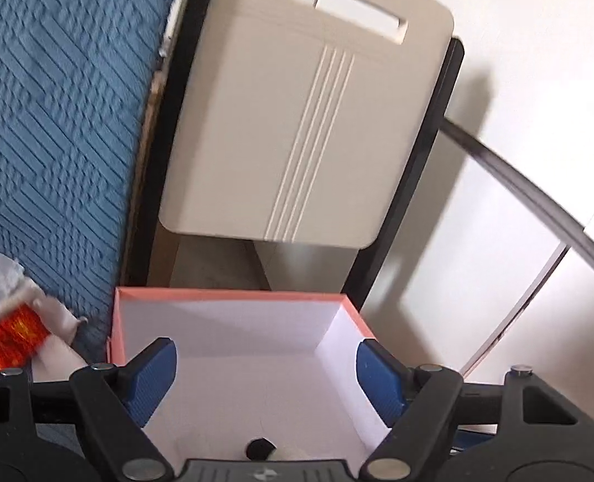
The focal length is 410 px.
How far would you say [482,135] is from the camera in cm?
57.6

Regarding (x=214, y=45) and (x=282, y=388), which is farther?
(x=282, y=388)

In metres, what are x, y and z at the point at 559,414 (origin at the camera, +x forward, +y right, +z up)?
(0.075, 0.059, -0.038)

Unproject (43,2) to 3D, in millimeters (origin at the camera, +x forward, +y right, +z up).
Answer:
(275, -215, 212)

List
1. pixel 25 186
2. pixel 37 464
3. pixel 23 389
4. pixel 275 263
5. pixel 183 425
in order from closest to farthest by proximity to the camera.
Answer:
pixel 37 464
pixel 23 389
pixel 25 186
pixel 183 425
pixel 275 263

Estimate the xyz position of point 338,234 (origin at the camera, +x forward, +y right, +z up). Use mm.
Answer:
(522, 51, 8)

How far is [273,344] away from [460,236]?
312mm

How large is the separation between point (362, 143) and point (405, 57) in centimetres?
11.8

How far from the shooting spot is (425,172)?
0.681 metres

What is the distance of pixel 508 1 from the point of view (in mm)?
523

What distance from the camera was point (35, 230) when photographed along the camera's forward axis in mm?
358

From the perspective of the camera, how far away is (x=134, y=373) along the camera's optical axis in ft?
0.334

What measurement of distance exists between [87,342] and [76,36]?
34.1 cm

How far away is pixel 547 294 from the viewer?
44.3 cm

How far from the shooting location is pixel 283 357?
57.0 cm

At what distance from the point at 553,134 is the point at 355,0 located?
0.978ft

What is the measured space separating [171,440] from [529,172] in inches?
22.31

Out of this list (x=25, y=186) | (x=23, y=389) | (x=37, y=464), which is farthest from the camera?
(x=25, y=186)

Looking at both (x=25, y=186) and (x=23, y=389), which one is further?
(x=25, y=186)

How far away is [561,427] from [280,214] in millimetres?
420

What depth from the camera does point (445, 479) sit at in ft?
0.185

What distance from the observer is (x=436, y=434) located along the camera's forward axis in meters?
0.072
